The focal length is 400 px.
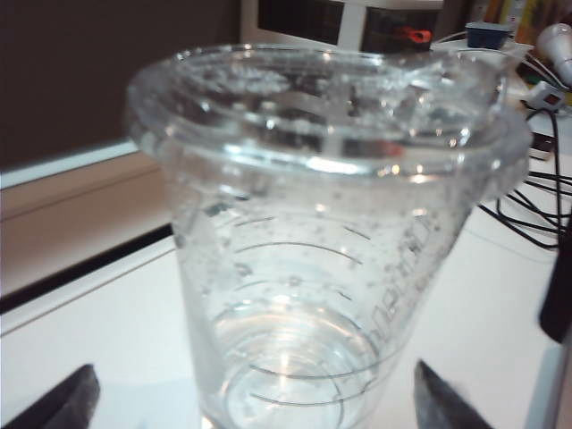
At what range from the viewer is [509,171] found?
423 millimetres

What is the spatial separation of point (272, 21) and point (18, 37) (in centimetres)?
21.4

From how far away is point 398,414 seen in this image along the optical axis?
0.19 meters

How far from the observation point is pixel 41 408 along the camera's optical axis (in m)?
0.08

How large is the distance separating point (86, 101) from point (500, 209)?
370 millimetres

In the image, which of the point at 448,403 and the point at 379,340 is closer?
the point at 448,403

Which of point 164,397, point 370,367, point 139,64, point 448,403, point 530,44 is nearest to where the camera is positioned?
point 448,403

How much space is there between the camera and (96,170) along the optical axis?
36.3cm

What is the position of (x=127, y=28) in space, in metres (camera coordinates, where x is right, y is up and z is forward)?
(-0.137, 0.155, 0.337)

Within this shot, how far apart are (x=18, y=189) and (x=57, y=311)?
6.06 inches

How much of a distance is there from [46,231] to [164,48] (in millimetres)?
194

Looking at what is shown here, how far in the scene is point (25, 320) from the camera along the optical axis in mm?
212

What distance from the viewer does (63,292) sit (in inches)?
9.12

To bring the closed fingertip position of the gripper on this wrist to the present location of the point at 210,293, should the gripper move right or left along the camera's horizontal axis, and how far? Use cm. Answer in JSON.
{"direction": "left", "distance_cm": 4.0}

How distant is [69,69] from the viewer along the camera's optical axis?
1.040ft

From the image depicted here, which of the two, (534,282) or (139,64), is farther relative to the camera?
(139,64)

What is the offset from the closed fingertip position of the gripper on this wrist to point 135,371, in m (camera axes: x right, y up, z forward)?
(-0.065, -0.036, 0.098)

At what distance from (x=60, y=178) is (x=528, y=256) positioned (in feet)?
1.25

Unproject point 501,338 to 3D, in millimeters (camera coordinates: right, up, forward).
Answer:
(120, -71, 235)

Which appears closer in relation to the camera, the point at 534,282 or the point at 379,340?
the point at 379,340

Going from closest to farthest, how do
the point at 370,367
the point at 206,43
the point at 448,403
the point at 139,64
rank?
the point at 448,403 < the point at 370,367 < the point at 139,64 < the point at 206,43

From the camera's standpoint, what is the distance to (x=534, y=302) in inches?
10.42

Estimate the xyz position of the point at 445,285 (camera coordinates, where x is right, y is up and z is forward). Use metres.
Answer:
(0.101, -0.047, 0.271)

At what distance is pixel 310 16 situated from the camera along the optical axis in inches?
14.41

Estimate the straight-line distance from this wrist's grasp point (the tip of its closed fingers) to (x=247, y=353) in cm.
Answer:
11.8

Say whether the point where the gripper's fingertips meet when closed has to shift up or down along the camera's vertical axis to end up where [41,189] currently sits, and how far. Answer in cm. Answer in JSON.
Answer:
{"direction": "up", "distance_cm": 5.8}

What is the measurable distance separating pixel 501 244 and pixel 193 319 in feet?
0.80
